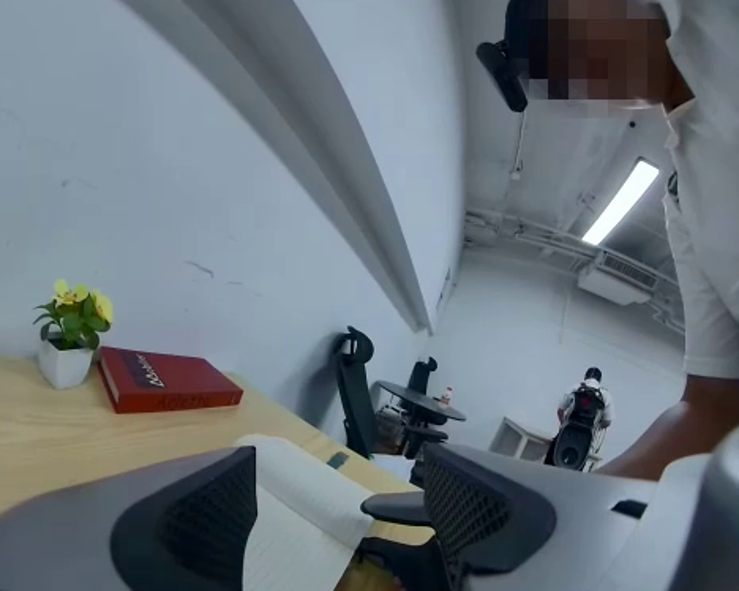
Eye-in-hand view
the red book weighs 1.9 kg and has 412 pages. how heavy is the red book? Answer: the red book weighs 1.9 kg.
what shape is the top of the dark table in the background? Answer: the dark table's top is round.
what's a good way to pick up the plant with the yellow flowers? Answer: grip it by the sides of its pot and keep it upright so the flowers and leaves don't get crushed.
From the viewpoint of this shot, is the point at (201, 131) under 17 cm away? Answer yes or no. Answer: No
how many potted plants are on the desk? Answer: there's just one potted plant on the desk.
